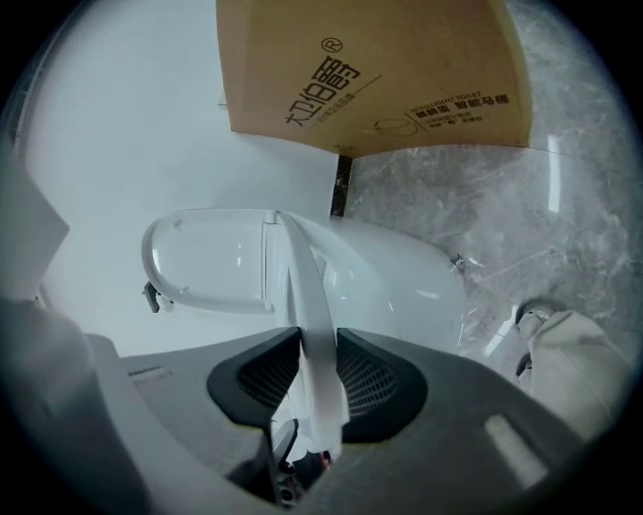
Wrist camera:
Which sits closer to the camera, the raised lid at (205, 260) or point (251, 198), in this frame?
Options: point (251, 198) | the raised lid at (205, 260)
the raised lid at (205, 260)
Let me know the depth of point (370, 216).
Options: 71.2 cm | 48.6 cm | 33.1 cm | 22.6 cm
71.2 cm
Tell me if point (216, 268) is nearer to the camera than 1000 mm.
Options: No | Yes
Yes
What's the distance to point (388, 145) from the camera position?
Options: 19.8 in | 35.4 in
19.8 in
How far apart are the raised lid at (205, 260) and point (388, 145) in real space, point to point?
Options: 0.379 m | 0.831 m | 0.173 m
0.831 m
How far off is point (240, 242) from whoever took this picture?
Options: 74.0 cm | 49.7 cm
49.7 cm
